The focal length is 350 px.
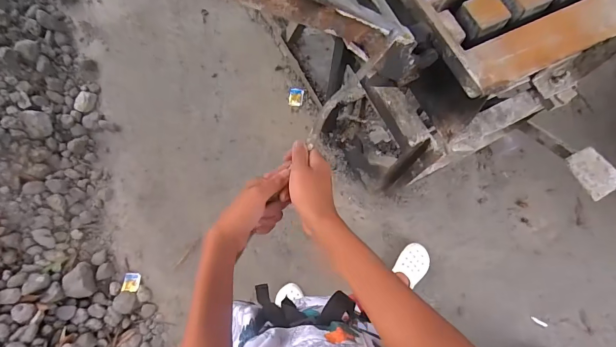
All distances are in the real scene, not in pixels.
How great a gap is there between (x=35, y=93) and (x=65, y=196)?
420 millimetres

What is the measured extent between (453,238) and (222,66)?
1.168 meters

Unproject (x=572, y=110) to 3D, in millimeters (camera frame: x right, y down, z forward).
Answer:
(1156, -277, 1532)

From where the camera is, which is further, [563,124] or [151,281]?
[563,124]

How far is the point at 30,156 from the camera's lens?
1287 millimetres

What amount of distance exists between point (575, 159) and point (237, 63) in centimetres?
128.5

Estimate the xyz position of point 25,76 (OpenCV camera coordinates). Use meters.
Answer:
(-1.086, -0.374, 1.347)

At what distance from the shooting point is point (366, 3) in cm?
49.8

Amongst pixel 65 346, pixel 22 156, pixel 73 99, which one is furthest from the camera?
pixel 73 99

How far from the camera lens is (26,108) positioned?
4.305ft

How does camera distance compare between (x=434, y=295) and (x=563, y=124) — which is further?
(x=563, y=124)

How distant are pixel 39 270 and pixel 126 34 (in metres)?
0.989

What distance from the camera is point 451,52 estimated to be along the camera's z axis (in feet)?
2.019

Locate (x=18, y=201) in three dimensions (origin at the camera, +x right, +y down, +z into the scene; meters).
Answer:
(-1.027, 0.101, 1.245)

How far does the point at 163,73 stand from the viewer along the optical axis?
4.913 feet

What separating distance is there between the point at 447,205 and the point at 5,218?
161.3cm

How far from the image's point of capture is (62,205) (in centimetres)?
131.0

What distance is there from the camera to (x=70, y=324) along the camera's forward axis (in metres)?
1.176

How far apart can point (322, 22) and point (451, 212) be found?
1.141 metres

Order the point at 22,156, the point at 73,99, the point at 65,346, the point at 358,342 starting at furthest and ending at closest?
1. the point at 73,99
2. the point at 22,156
3. the point at 65,346
4. the point at 358,342

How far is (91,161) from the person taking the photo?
1405mm

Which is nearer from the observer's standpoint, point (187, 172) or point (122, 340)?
point (122, 340)

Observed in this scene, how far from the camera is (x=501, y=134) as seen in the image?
4.057 ft
